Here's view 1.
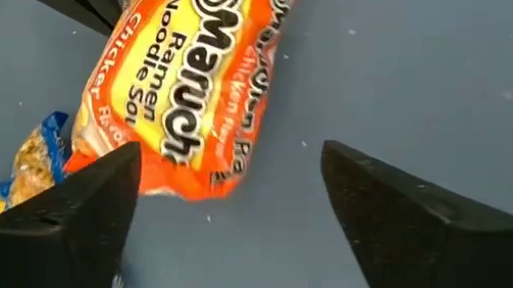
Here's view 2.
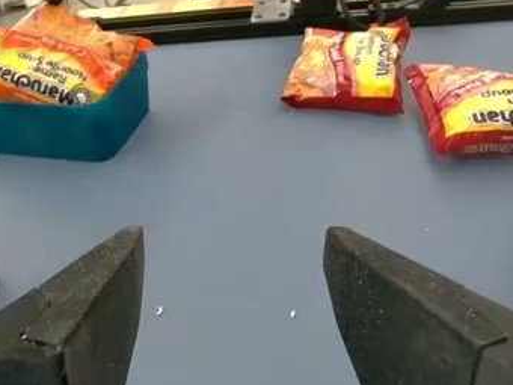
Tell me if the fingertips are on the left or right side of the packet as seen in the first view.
Right.
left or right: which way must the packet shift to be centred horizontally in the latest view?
Left.
